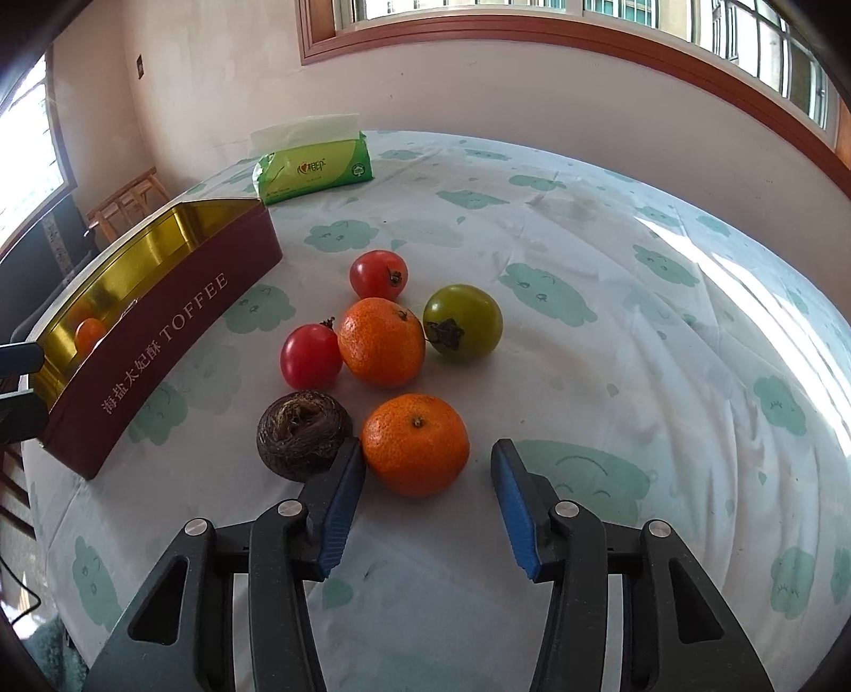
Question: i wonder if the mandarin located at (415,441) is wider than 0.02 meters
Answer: Yes

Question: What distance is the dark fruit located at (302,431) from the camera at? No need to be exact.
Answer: 10 centimeters

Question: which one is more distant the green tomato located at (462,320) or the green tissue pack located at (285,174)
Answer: The green tissue pack

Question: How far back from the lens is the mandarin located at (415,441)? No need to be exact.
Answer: 9 centimeters

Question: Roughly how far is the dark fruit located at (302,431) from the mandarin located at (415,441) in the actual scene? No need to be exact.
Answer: 4 centimeters

